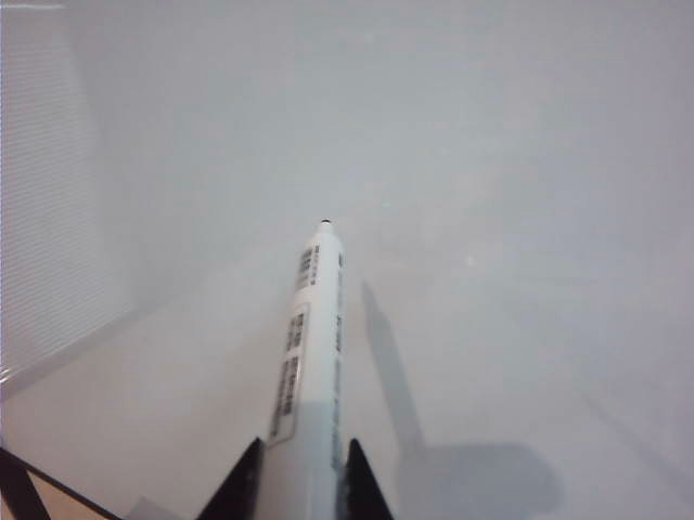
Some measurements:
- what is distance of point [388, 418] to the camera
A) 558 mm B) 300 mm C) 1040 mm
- B)
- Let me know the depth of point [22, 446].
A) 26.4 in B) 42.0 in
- A)
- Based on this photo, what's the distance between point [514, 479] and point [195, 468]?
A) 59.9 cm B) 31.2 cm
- B)
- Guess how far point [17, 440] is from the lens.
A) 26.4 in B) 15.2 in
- A)
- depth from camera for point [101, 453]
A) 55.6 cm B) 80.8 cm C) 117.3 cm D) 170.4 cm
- A)
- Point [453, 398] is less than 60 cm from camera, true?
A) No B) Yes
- B)
